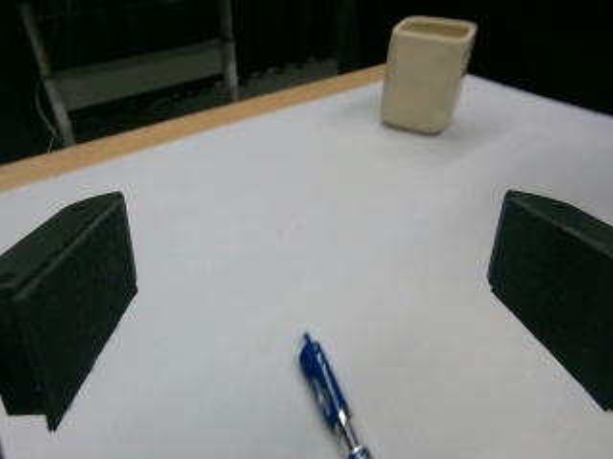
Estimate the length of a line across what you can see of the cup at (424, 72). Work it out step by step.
Actual size ≈ 8.1 cm
Endpoints: (385, 65), (460, 80)
Size in the image = √((460 - 385)² + (80 - 65)²) = 76 px
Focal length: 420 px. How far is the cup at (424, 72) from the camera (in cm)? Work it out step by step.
Depth = focal length · actual size / size in the image = 420 · 8.1 / 76 = 44.8 cm
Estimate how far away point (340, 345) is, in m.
0.26
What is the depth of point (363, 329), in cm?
26.6
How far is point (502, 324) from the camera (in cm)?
26.8
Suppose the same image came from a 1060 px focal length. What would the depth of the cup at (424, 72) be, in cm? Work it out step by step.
Depth = focal length · actual size / size in the image = 1060 · 8.1 / 76 = 113.0 cm
